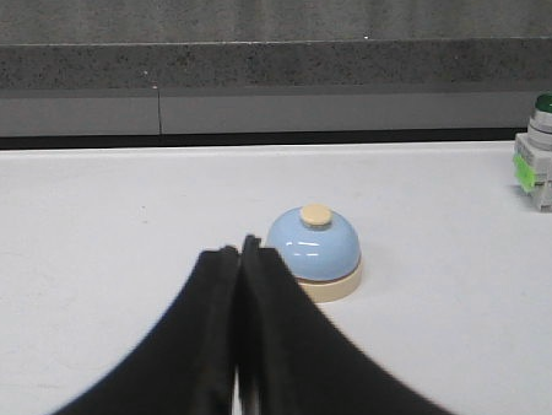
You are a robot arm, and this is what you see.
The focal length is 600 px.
Q1. depth from camera for the spot at pixel (514, 395)
Answer in a sentence.
A1. That's 31.9 cm.

Q2. How far off is the spot at pixel (120, 322) from whoever took this picture? Answer in a sentence.
A2. It's roughly 34.4 cm from the lens.

Q3. Which is nearer in depth, the spot at pixel (178, 31) or the spot at pixel (80, 248)? Answer in a sentence.
A3. The spot at pixel (80, 248) is closer to the camera.

Q4. The spot at pixel (315, 235) or the spot at pixel (514, 177), which one's closer? Answer in a sentence.
A4. I'd say the spot at pixel (315, 235).

